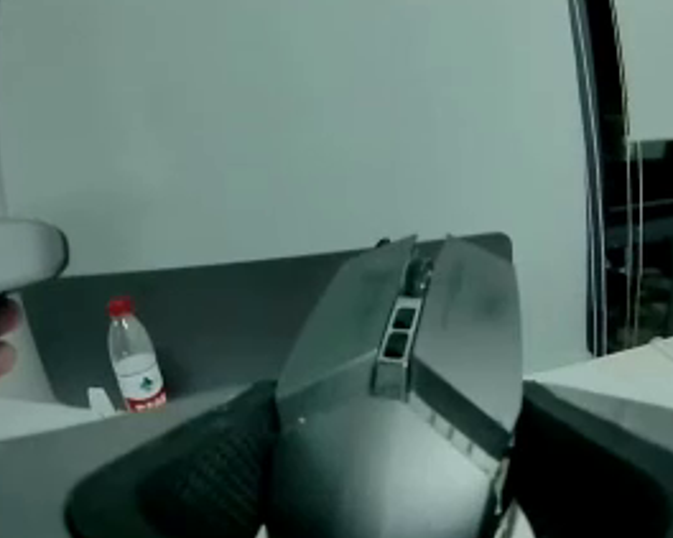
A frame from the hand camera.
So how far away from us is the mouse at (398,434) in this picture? 9.1 cm
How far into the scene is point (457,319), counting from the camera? 10.5 cm
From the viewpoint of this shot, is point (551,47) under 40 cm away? No
